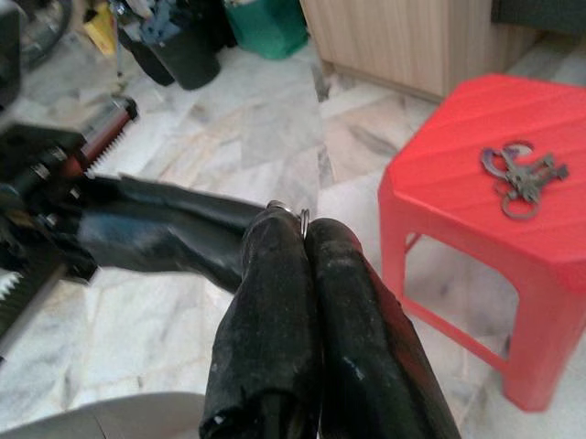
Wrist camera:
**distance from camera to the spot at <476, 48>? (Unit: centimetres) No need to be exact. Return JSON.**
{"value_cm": 94}

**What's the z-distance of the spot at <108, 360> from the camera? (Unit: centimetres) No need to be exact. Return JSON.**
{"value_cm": 101}

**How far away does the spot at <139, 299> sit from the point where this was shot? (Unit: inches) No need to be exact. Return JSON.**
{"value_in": 43}

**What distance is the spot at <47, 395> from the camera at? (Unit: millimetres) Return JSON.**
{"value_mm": 1016}

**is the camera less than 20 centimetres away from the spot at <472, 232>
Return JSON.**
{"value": false}

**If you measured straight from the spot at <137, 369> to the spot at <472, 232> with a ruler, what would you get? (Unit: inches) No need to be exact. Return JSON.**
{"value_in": 36}

